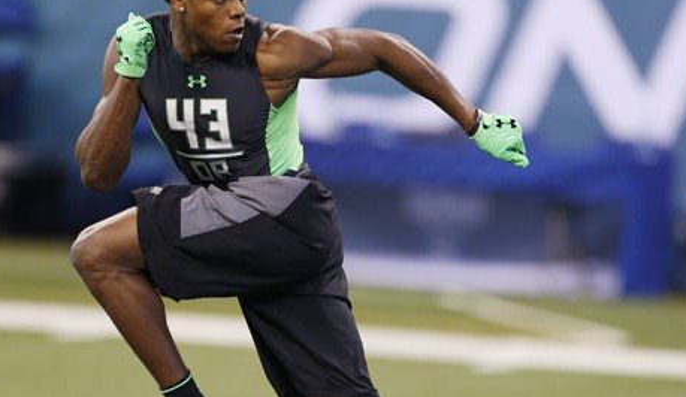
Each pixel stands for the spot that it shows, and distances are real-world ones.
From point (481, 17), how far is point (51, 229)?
19.8 ft

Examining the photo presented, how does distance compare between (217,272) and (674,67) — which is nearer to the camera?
(217,272)

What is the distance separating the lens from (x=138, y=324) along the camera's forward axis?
1499 centimetres

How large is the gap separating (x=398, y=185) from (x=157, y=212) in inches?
901

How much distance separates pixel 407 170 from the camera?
123ft

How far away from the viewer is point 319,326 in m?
14.8

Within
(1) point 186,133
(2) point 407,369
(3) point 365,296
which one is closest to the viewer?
(1) point 186,133

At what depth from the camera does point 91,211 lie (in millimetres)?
42509

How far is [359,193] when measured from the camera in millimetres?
38160

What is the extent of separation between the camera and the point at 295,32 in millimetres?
14849

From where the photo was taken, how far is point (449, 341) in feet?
98.0

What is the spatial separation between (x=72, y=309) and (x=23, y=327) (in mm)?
2276

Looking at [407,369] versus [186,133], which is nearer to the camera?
[186,133]

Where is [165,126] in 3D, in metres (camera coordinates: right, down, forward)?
(-0.59, -0.24, 14.81)

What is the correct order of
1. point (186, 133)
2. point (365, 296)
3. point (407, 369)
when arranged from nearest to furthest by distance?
point (186, 133)
point (407, 369)
point (365, 296)

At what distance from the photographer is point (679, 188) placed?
37312mm

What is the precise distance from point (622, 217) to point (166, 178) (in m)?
5.20

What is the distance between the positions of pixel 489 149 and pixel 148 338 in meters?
1.32

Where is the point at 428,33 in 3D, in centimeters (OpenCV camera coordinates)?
(75, -146, 3935)

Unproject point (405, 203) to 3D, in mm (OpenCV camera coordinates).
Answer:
(536, 45, 38039)

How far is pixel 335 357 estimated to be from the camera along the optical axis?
14767 mm

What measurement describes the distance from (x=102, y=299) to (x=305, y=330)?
72cm

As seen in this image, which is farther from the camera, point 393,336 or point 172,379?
point 393,336
